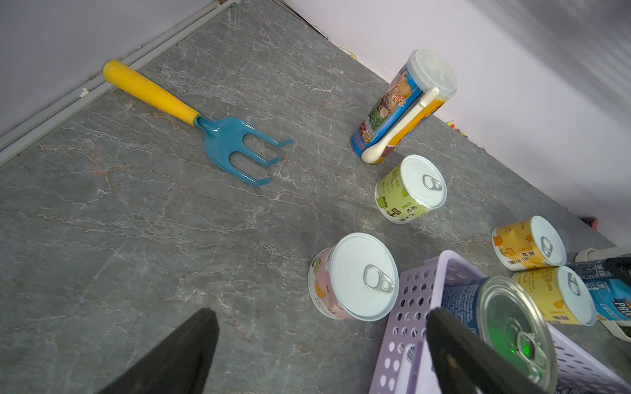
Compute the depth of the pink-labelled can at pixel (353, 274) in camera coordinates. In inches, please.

8.3 in

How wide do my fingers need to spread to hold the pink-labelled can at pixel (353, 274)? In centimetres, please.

9.4 cm

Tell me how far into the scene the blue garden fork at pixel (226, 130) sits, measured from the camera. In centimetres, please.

27.8 cm

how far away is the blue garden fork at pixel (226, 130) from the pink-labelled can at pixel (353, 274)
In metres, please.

0.219 m

